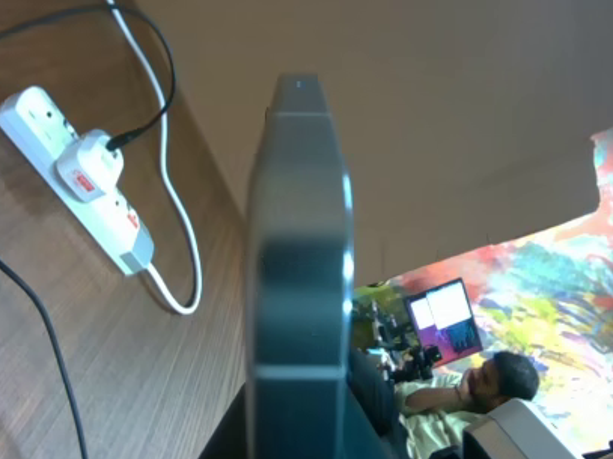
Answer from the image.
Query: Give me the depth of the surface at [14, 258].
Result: Approx. 14.9 in.
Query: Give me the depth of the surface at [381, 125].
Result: Approx. 34.3 in.
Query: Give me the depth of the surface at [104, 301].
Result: Approx. 18.5 in.
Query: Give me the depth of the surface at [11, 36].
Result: Approx. 18.1 in.
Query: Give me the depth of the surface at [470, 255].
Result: Approx. 104.6 in.
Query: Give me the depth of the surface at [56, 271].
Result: Approx. 16.5 in.
